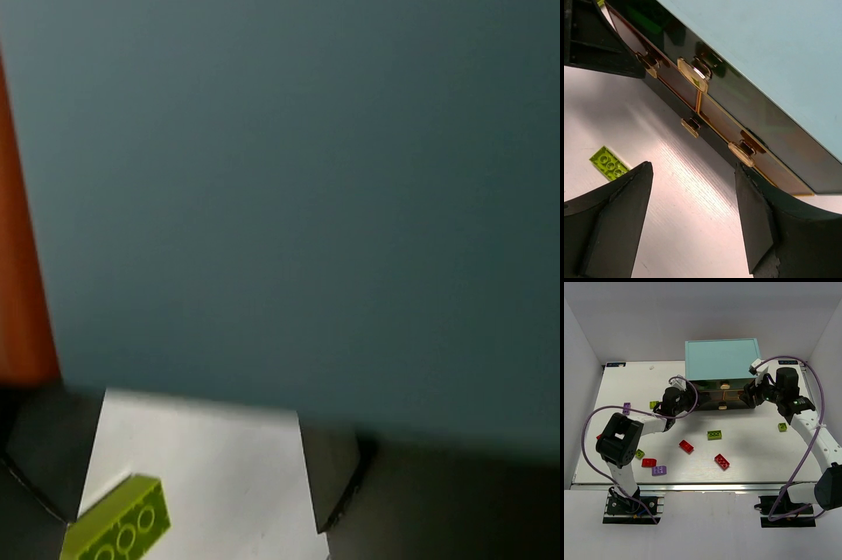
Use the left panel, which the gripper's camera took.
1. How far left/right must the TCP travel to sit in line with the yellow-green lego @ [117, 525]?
4.5 cm left.
